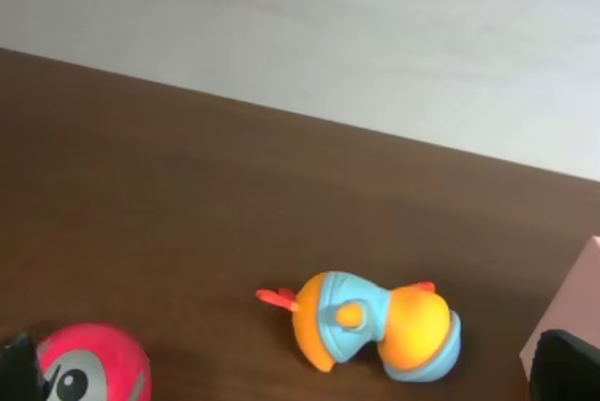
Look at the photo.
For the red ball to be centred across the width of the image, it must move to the right.
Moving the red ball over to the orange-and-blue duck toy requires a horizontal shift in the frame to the right.
